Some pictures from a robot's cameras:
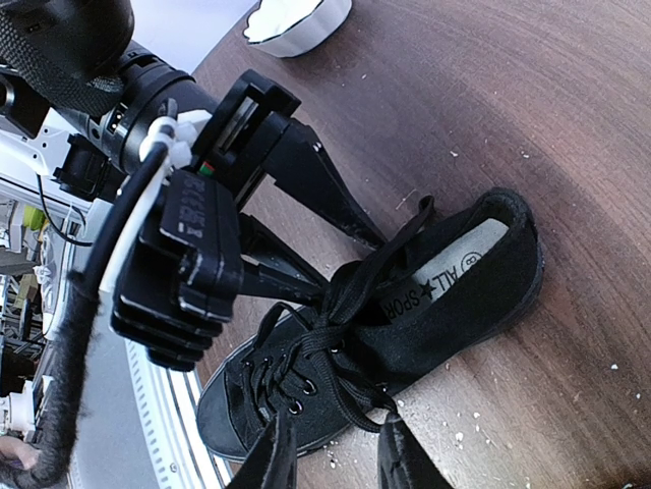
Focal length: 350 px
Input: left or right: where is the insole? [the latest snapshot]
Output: right
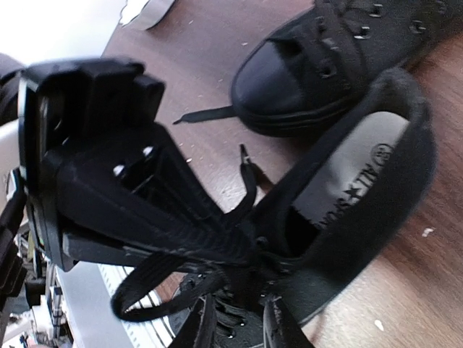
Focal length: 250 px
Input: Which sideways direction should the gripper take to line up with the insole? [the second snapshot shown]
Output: right
